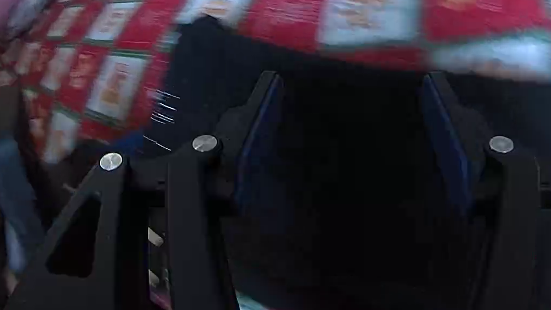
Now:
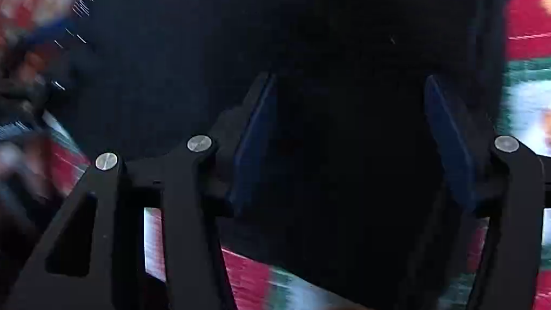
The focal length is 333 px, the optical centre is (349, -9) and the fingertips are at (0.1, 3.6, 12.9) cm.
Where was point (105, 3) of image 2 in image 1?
[188, 114]
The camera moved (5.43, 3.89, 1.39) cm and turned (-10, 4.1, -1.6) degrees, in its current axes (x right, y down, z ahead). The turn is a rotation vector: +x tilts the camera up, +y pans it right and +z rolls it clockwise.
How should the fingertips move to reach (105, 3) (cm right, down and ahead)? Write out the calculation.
Same point in image 1: (188, 114)
Lens distortion: too large to triangulate
Depth by eye: about 19.3 cm
Right of the camera: about -17.6 cm
Down from the camera: about 0.8 cm
Offset = (right, down, depth) - fingertips = (-17.6, 0.8, 19.3) - (0.1, 3.6, 12.9) = (-17.7, -2.8, 6.4) cm
If I closed now, would that point be between the fingertips? no
